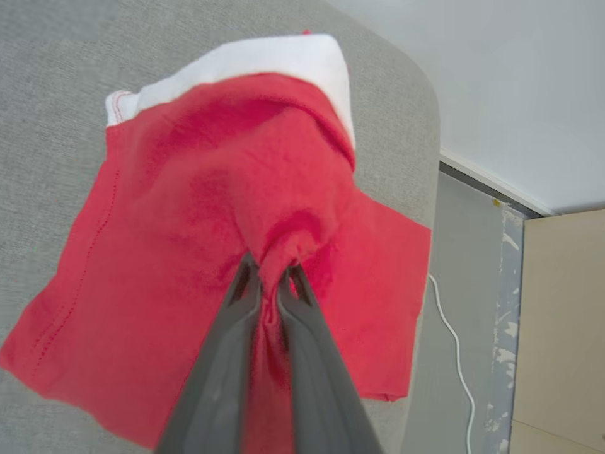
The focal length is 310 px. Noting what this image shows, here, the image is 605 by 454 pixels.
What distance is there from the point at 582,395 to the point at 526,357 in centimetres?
15.3

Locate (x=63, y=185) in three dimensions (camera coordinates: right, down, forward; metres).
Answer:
(-0.147, -0.026, 0.178)

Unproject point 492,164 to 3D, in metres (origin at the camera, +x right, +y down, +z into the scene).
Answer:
(0.444, -0.146, 0.763)

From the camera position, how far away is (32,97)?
17.8cm

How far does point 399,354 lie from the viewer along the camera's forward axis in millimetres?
269

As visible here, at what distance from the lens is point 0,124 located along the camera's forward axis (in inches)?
6.61

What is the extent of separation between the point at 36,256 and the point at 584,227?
112.8 centimetres

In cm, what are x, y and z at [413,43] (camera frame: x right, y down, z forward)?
(17.3, -28.6, 51.2)

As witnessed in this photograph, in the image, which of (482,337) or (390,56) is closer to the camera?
(390,56)

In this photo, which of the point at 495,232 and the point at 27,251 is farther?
the point at 495,232

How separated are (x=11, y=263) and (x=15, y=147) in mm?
69

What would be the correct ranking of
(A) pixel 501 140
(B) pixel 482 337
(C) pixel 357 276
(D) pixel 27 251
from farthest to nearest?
(B) pixel 482 337, (A) pixel 501 140, (C) pixel 357 276, (D) pixel 27 251

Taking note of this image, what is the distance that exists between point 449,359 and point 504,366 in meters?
0.216

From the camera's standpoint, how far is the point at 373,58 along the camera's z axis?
1.101 ft

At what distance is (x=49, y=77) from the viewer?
184mm

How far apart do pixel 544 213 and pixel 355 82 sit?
0.878m

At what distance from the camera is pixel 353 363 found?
0.244 meters

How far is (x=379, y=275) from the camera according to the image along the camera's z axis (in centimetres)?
26.3

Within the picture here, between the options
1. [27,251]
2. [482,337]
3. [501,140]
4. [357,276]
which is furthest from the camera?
[482,337]

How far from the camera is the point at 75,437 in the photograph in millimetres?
170

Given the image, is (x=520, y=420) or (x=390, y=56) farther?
(x=520, y=420)

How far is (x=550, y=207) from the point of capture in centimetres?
88.1

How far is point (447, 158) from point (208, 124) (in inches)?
29.87
